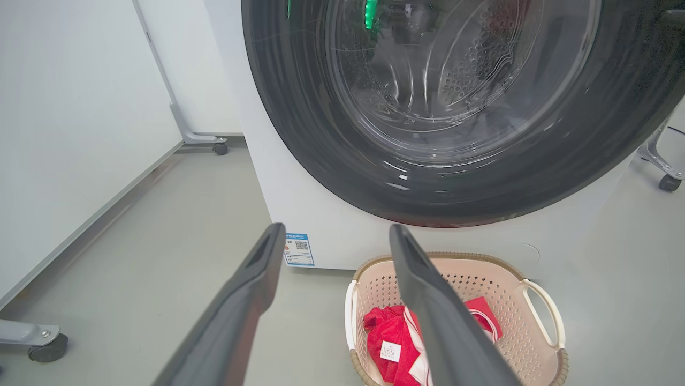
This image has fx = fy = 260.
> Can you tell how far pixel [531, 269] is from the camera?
51.6 cm
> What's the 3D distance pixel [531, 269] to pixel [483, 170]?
30.0 cm
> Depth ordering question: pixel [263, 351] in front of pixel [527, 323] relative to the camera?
no
